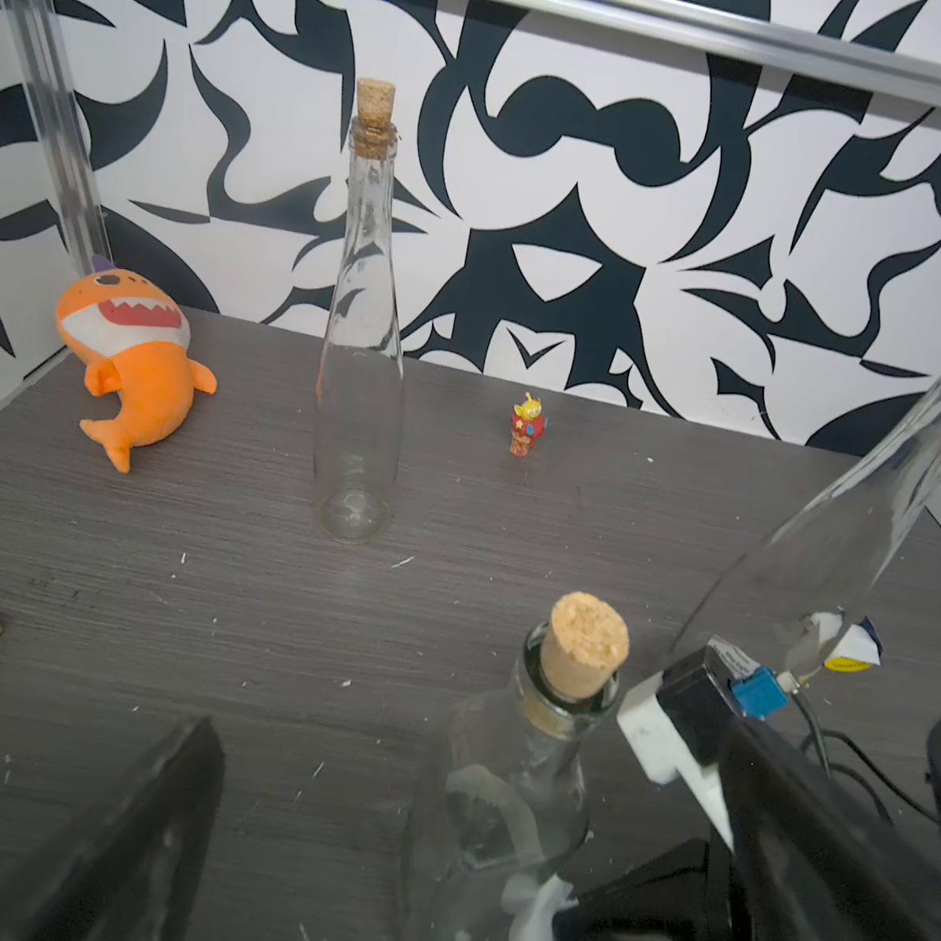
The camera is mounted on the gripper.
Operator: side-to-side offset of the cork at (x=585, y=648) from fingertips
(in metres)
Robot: Right by 0.033 m
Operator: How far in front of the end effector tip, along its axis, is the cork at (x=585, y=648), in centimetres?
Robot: 4.1 cm
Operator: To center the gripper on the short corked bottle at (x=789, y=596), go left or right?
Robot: Right
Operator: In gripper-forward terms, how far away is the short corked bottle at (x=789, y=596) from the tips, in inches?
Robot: 7.1 in
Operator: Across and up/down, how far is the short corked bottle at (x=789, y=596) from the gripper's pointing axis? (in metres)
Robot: Right by 0.196 m; down by 0.126 m
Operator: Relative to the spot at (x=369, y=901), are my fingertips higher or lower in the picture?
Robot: Higher
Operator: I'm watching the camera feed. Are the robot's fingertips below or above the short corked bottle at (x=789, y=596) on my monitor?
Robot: Below
